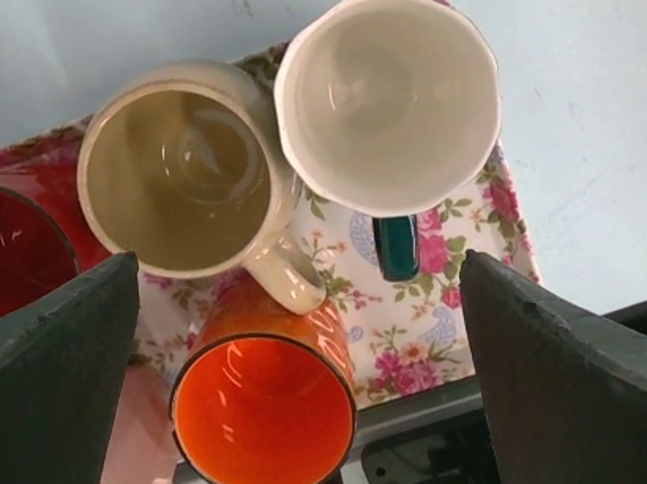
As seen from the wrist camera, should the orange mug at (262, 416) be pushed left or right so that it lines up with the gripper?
Right
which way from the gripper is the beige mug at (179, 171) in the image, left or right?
Left
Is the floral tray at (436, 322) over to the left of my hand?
No
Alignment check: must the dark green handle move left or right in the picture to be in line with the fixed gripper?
Left
